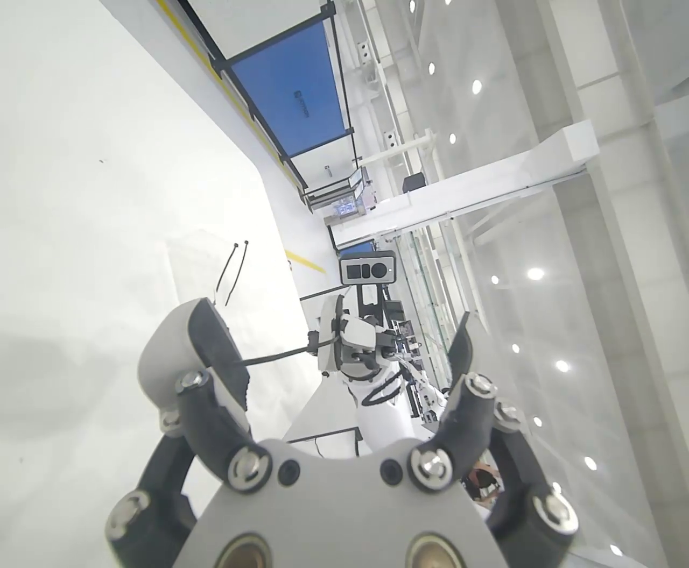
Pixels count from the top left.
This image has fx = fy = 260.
Which is further off, the spot at column 138, row 257 or the spot at column 241, row 45? The spot at column 241, row 45.
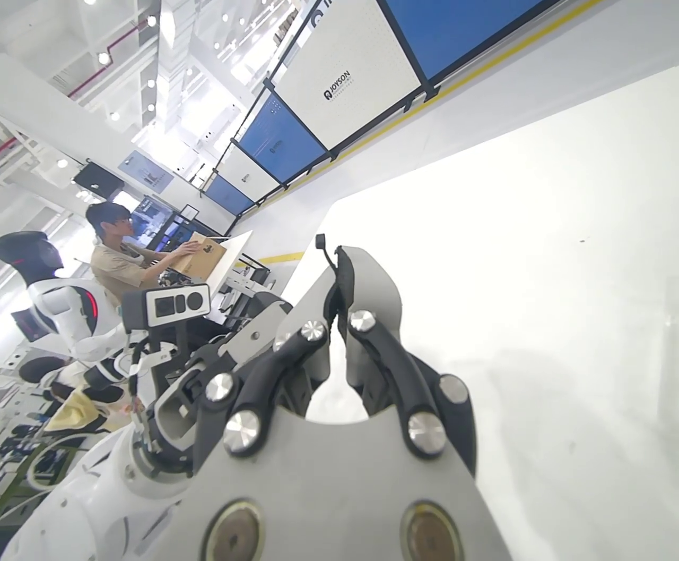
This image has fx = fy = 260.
Which is further off, the spot at column 415, row 84 or the spot at column 120, row 97? The spot at column 120, row 97.
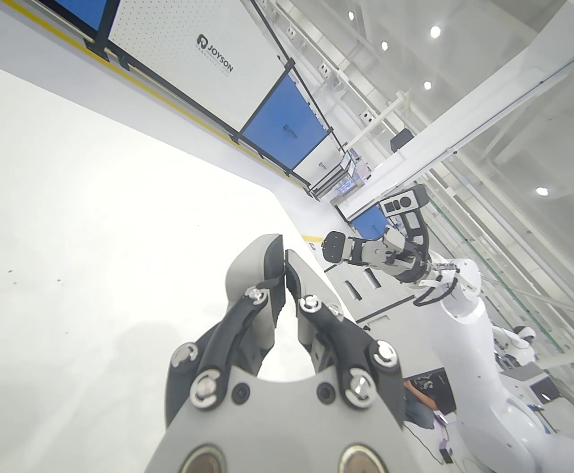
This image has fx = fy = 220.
Which is further off, the spot at column 424, row 167 or the thin black strip at column 266, row 285? The spot at column 424, row 167.
